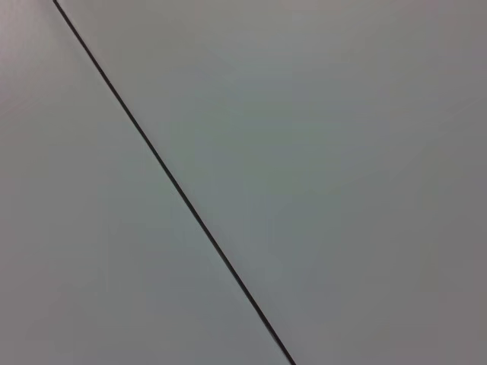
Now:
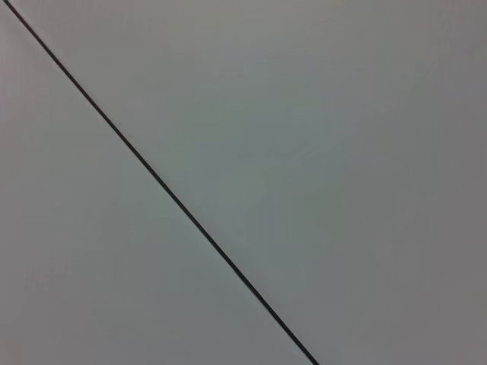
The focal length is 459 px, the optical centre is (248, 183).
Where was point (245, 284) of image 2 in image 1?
[267, 330]
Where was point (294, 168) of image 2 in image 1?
[330, 214]
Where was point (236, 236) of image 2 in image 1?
[263, 278]
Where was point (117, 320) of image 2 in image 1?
[134, 348]
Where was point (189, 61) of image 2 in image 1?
[235, 91]
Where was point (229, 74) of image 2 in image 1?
[273, 109]
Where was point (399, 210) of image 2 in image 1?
[437, 273]
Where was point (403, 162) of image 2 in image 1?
[446, 222]
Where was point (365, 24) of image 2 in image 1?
[420, 72]
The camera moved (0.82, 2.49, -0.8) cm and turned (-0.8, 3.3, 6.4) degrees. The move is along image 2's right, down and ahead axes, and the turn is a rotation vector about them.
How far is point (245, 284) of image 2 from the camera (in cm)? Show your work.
Match in image 1: (267, 330)
Lens distortion: small
With the camera's turn undone = (267, 330) rotated by (0.8, -3.3, -6.4) degrees = (256, 321)
Parallax in y = 321 − 284 = 37 px
Pixels from centre = 321 − 183 = 138 px
Depth = (focal length × move down − pixels from centre × move ahead) ÷ parallax = (459 × 2.49 − 138 × (-0.8)) ÷ 37 = (1142.91 − (-110.4)) ÷ 37 = 1253.31 ÷ 37 = 33.9 cm
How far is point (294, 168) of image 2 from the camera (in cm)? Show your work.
Match in image 1: (330, 214)
Lens distortion: small
With the camera's turn undone = (330, 214) rotated by (0.8, -3.3, -6.4) degrees = (306, 200)
Parallax in y = 200 − 168 = 32 px
Pixels from centre = 200 − 183 = 17 px
Depth = (focal length × move down − pixels from centre × move ahead) ÷ parallax = (459 × 2.49 − 17 × (-0.8)) ÷ 32 = (1142.91 − (-13.6)) ÷ 32 = 1156.51 ÷ 32 = 36.1 cm
